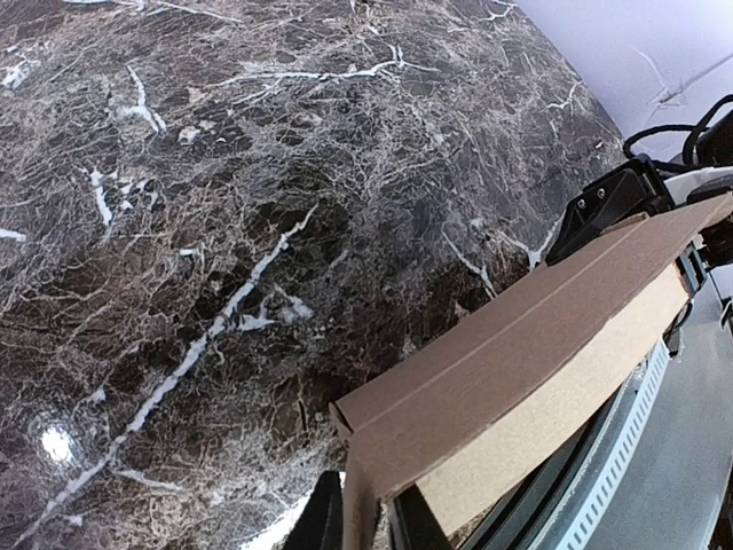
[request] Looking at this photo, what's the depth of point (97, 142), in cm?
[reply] Its depth is about 20.4 cm.
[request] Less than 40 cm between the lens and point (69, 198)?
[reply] yes
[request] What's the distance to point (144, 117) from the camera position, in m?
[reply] Close to 0.221 m.
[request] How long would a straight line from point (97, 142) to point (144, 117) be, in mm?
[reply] It's about 36 mm.
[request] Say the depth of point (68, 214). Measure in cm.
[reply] Somewhere near 18.6 cm.
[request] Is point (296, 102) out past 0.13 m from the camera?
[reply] yes
